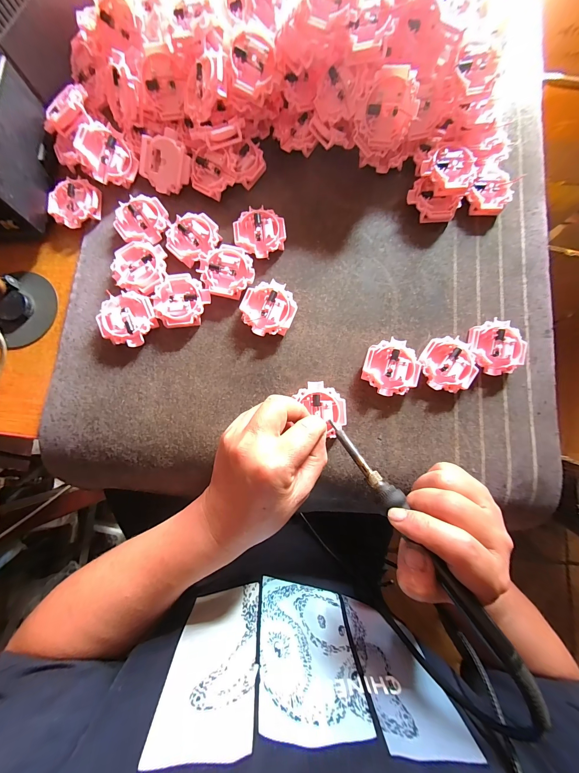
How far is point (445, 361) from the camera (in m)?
0.259
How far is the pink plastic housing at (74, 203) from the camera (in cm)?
28.7
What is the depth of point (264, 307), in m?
0.264
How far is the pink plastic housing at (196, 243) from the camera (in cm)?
28.4
